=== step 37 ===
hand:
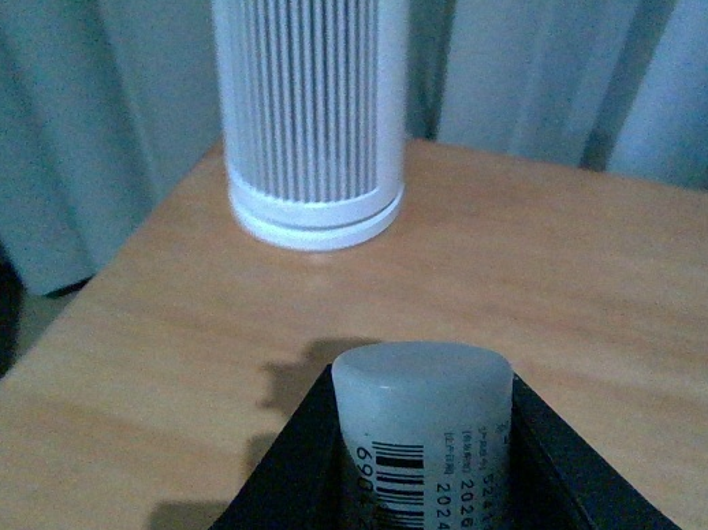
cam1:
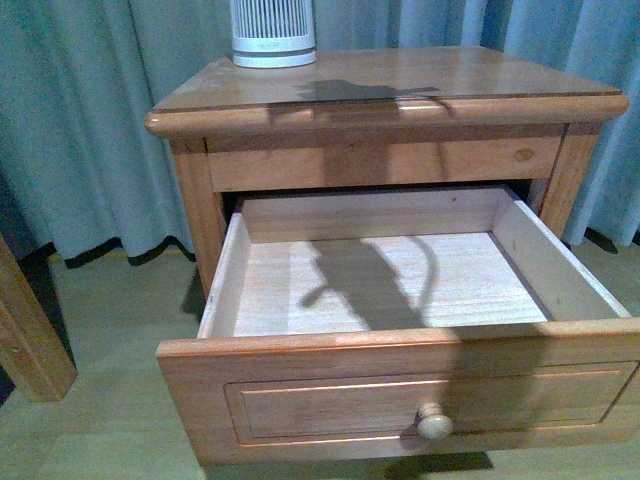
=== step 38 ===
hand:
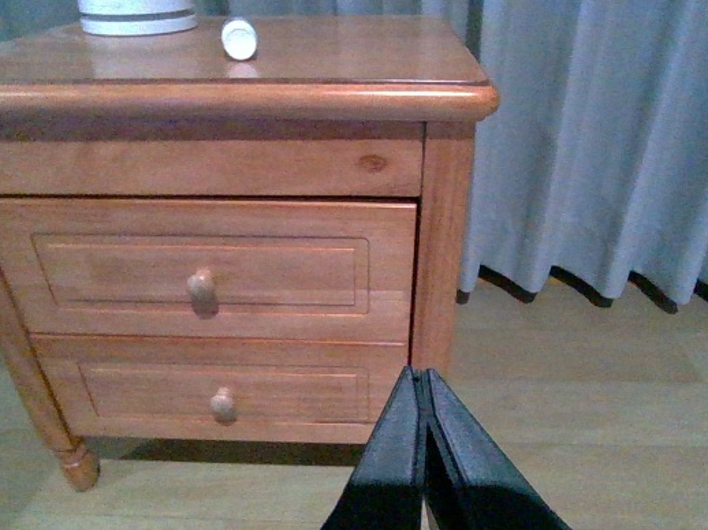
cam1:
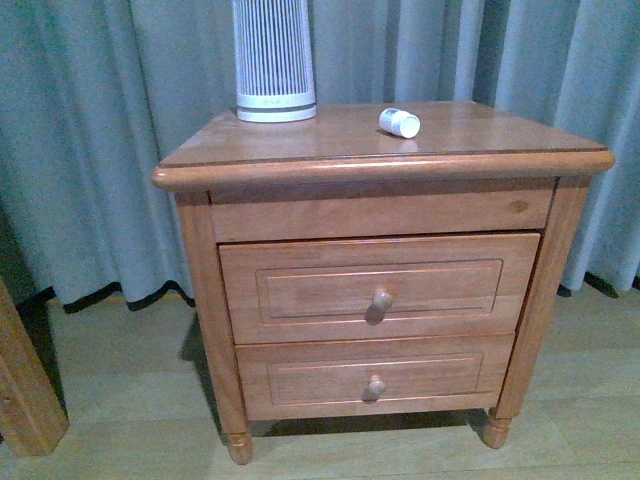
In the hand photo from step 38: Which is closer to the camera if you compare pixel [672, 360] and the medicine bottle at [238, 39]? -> The medicine bottle at [238, 39]
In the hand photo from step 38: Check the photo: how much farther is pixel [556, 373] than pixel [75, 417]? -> 0.254 m
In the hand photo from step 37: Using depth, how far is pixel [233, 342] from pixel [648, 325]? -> 0.238 m
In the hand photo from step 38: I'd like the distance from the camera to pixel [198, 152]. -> 0.439 m
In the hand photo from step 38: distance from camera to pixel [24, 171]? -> 0.462 m
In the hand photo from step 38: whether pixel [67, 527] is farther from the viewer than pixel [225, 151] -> Yes
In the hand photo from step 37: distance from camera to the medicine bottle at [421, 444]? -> 0.077 m
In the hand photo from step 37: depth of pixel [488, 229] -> 0.376 m
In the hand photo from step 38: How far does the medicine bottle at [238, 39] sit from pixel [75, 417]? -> 0.443 m
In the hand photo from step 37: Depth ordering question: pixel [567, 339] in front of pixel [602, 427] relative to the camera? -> No
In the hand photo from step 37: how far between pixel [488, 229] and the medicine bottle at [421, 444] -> 0.315 m
